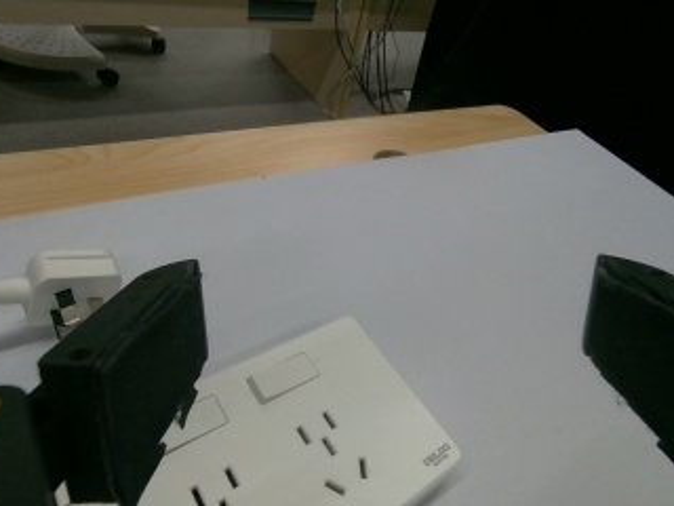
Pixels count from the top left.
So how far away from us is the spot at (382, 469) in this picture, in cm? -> 17.9
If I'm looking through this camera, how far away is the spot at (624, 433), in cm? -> 24.2
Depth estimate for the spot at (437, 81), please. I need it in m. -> 1.417
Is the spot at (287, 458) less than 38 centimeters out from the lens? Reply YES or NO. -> YES
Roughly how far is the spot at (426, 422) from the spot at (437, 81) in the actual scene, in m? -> 1.391
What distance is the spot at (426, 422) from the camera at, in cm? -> 19.8
